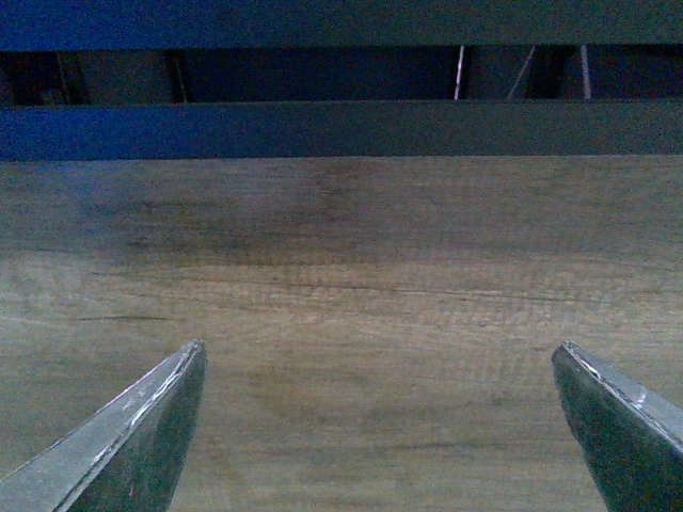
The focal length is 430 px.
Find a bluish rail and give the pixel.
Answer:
[342, 128]

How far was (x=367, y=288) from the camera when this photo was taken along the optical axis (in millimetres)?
248

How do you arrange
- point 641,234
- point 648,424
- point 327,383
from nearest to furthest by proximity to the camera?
point 648,424, point 641,234, point 327,383

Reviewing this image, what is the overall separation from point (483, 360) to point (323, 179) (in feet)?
0.512

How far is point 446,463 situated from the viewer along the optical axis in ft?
1.060

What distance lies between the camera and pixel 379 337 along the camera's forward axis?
265 mm

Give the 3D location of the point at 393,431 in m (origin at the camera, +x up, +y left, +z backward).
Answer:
(-0.124, -0.037, -0.308)

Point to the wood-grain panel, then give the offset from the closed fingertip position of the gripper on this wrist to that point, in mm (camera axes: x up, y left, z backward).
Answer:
(342, 267), offset (19, 8, -140)

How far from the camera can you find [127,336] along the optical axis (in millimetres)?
268

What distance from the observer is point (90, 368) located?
281 millimetres

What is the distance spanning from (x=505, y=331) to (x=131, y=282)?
0.743 feet

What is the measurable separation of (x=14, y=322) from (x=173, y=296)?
0.107m

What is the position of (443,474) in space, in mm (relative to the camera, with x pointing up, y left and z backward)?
(-166, -79, -329)

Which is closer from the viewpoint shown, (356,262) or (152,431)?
(152,431)

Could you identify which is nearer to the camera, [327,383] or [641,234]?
[641,234]

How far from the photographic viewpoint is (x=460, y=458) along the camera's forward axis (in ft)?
1.047

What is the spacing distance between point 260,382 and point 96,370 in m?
0.110

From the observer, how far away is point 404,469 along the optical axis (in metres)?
0.329

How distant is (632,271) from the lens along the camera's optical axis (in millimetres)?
237
